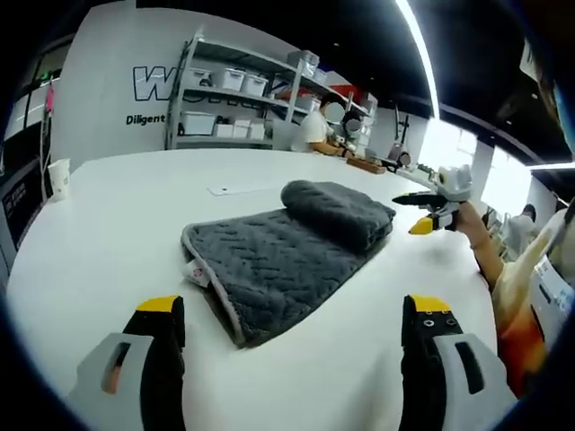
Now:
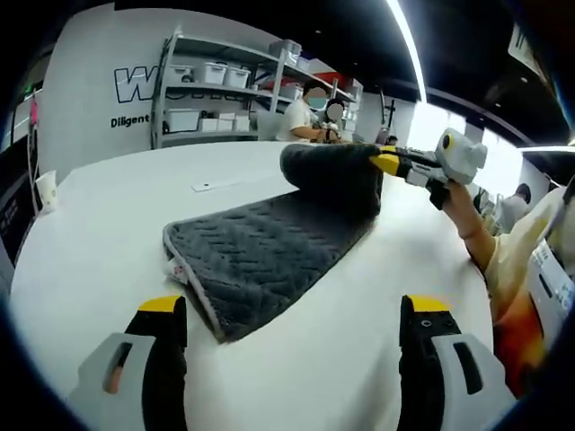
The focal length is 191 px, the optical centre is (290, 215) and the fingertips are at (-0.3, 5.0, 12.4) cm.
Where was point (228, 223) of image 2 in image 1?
[249, 229]
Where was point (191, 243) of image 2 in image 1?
[212, 247]
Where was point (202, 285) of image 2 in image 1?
[226, 290]
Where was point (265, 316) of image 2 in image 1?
[287, 323]
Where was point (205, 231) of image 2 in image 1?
[225, 235]
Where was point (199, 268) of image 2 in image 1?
[222, 273]
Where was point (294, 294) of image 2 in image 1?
[314, 303]
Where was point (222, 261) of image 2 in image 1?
[243, 267]
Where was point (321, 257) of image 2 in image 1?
[340, 268]
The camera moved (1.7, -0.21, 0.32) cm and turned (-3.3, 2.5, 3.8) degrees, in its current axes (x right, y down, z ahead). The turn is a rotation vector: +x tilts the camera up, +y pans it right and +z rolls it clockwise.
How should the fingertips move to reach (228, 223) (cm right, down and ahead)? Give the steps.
In image 1: (249, 229)
Lens distortion: too large to triangulate
Depth by eye ≈ 24.1 cm
Right of the camera ≈ -8.2 cm
Down from the camera ≈ 1.0 cm
Offset = (right, down, depth) − fingertips = (-8.2, 1.0, 24.1) − (-0.3, 5.0, 12.4) = (-7.9, -4.0, 11.7) cm
Between the fingers? no
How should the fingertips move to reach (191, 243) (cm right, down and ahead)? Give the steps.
In image 1: (212, 247)
Lens distortion: too large to triangulate
Depth by eye ≈ 18.9 cm
Right of the camera ≈ -11.0 cm
Down from the camera ≈ 3.2 cm
Offset = (right, down, depth) − fingertips = (-11.0, 3.2, 18.9) − (-0.3, 5.0, 12.4) = (-10.7, -1.8, 6.5) cm
Between the fingers? no
